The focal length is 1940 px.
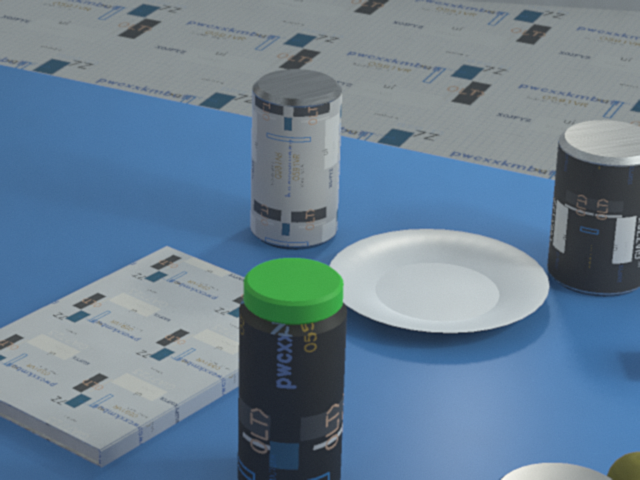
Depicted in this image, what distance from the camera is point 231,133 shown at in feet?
5.381

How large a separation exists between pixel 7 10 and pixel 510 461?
9.292ft

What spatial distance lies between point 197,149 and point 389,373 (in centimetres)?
38.8

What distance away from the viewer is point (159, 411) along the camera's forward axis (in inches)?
47.84

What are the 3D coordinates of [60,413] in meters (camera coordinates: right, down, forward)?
(-0.162, 0.108, 1.210)

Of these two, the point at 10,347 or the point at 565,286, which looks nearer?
the point at 10,347

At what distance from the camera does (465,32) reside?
3.824 m

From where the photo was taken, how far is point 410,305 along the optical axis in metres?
1.367

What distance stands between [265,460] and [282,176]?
339mm

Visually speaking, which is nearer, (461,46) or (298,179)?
(298,179)

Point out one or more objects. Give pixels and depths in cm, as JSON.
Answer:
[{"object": "plate", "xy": [440, 280], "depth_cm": 140.2}]

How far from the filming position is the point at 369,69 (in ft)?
11.918

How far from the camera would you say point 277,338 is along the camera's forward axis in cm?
108.9

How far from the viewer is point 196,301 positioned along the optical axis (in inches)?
52.98

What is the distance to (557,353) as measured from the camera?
1.320 metres

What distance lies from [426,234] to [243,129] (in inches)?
10.39

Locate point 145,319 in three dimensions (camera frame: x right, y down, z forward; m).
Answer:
(-0.119, 0.054, 1.321)

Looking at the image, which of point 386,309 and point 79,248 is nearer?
point 386,309
